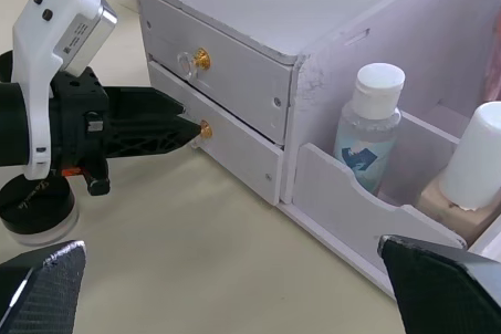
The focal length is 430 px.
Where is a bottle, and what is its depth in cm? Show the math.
Location: (369, 122)
Endpoints: (356, 175), (384, 63)
Span in pixels = sqrt((384 - 356)^2 + (175 - 63)^2) = 115 px
Real span ≈ 6.1 cm
Distance = focal length * real span / span in pixels = 430 * 6.1 / 115 = 22.8 cm
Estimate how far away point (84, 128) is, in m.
0.243
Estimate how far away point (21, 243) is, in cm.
30.7
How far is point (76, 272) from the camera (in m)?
0.093
